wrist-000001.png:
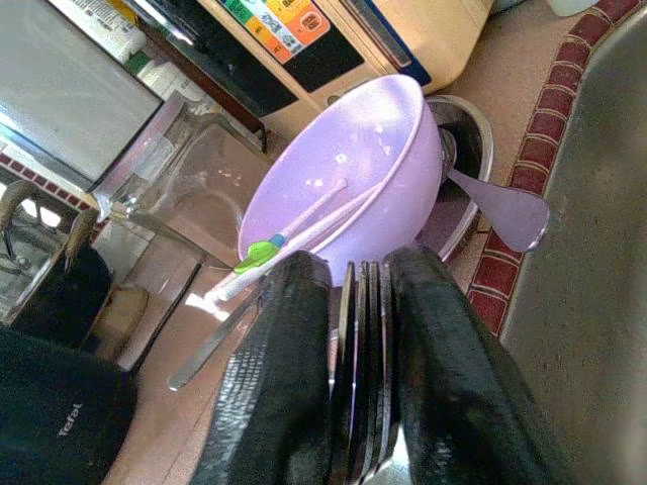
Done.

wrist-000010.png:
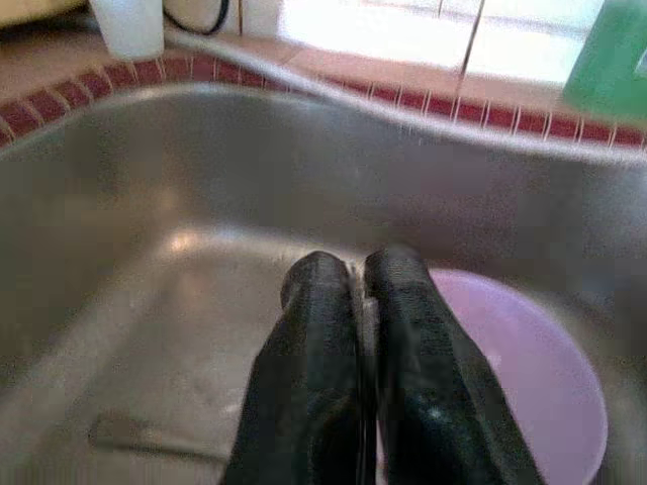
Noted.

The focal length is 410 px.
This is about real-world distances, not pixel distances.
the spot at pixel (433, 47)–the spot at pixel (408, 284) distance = 27.4 cm
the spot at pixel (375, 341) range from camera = 7.0 cm
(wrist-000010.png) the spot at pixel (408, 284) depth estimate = 7.5 cm
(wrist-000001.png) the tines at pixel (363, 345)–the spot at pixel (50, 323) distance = 50.5 cm
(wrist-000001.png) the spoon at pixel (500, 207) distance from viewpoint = 15.1 cm
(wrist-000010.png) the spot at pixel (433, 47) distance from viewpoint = 29.7 cm
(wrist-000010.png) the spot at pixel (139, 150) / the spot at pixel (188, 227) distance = 6.6 cm
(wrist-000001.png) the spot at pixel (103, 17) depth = 43.7 cm
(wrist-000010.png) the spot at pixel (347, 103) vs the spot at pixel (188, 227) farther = the spot at pixel (188, 227)
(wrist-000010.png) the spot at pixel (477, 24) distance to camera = 28.5 cm
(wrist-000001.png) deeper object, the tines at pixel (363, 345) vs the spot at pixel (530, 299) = the spot at pixel (530, 299)
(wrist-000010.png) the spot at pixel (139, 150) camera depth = 25.9 cm
